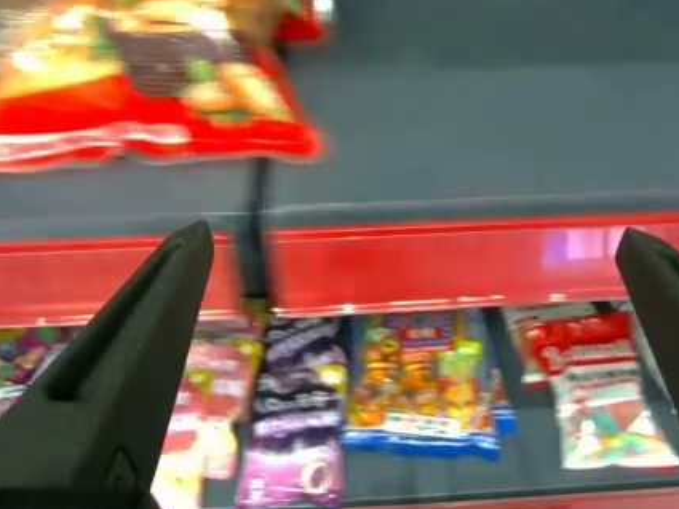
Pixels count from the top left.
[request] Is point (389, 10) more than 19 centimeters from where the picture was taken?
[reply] yep
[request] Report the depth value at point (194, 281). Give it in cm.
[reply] 12 centimeters
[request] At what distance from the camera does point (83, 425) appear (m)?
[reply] 0.08 meters
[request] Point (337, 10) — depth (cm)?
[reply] 37 centimeters
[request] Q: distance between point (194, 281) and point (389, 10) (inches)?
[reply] 12 inches
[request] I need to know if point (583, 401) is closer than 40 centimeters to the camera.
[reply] nope
